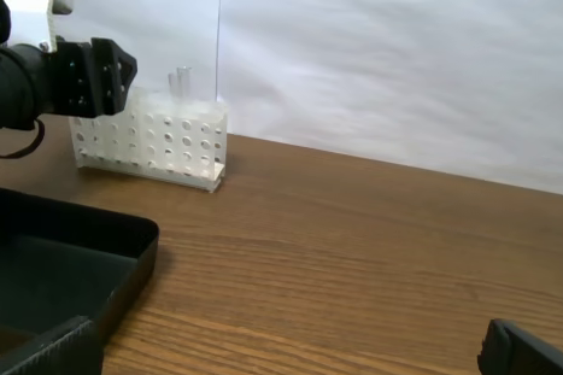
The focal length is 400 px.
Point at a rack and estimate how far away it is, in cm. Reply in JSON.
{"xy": [153, 141], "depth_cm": 46.6}
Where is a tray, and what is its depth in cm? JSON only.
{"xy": [21, 258], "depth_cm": 34.8}
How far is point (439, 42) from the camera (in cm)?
53.1
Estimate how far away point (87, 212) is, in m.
0.351
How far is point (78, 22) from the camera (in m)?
0.576
